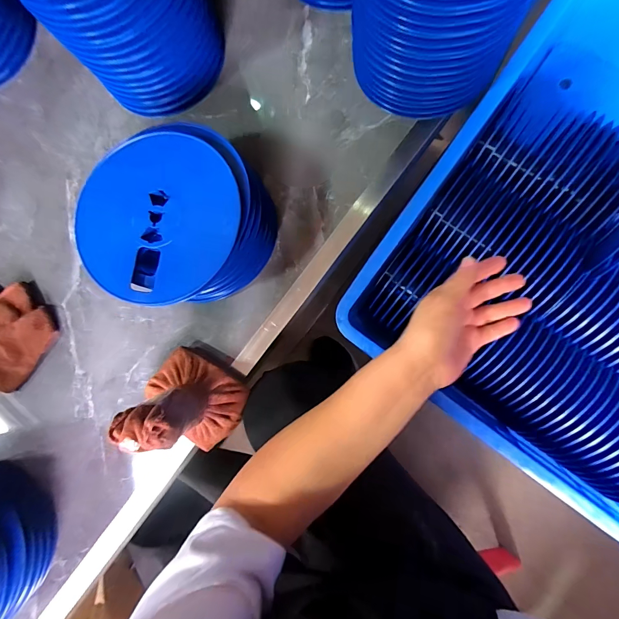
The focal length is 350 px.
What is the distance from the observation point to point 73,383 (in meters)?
0.460

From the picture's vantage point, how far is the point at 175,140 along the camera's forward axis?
34.7 centimetres

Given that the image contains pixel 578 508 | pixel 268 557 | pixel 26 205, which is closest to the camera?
pixel 268 557

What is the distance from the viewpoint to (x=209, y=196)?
0.352 metres

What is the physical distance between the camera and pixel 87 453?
0.454 meters

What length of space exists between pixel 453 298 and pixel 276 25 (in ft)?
1.427

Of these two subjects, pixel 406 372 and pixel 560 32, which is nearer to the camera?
pixel 406 372

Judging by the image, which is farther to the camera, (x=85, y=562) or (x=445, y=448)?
(x=445, y=448)

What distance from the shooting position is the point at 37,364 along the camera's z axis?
1.529 ft

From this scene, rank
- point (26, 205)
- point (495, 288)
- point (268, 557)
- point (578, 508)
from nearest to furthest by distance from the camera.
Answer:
point (268, 557) → point (495, 288) → point (578, 508) → point (26, 205)

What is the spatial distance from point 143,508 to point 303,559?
0.203 meters

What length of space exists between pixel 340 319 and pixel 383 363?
0.566 ft

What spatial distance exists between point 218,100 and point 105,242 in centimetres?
25.8

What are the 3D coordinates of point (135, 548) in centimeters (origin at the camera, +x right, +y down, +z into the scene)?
(-24.1, 33.1, 48.8)

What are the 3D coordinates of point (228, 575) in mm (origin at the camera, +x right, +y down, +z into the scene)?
(-54, 178, 235)

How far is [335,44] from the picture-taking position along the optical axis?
18.19 inches

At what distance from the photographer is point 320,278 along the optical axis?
0.431m

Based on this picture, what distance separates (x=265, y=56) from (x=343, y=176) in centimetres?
20.2

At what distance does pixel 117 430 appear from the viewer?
1.058 ft

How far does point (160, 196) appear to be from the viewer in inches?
14.26

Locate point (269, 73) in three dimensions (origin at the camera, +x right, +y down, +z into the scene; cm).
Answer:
(-5.2, -31.0, 46.4)

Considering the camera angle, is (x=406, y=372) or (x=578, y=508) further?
(x=578, y=508)

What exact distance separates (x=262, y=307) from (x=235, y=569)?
0.884ft
